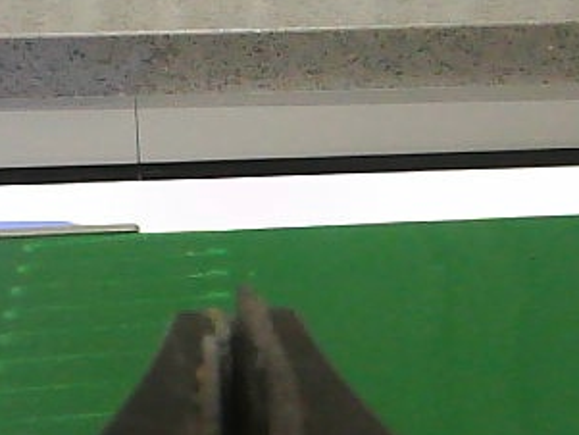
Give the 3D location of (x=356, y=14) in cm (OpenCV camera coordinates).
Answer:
(4.0, -12.0, 55.6)

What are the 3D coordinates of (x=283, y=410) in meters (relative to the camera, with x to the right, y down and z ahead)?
(-0.001, 0.018, 0.088)

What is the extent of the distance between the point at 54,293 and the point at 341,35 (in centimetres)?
26.0

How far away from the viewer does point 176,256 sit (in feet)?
1.200

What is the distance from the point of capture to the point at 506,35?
0.545m

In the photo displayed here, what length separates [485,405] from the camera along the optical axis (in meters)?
0.294

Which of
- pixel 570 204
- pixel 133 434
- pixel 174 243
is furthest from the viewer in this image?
pixel 570 204

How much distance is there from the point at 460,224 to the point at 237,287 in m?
0.100

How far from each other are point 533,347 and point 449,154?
0.947 feet

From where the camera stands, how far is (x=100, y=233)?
0.380 m

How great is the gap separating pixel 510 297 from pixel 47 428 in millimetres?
167

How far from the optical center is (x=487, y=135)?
0.590m

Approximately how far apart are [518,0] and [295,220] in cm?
19.8

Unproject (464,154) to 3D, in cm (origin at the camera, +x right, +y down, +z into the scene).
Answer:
(10.9, -3.9, 59.6)

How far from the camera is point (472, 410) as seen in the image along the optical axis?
11.46 inches

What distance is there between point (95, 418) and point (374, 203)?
28.6cm

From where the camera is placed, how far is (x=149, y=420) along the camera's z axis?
0.087 m

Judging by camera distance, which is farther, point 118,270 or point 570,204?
point 570,204

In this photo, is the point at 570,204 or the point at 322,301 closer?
the point at 322,301

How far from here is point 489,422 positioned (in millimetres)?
287

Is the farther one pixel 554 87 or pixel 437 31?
pixel 554 87

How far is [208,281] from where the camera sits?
1.156 feet

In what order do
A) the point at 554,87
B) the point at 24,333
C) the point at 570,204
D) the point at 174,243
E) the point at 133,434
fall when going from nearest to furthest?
the point at 133,434
the point at 24,333
the point at 174,243
the point at 570,204
the point at 554,87
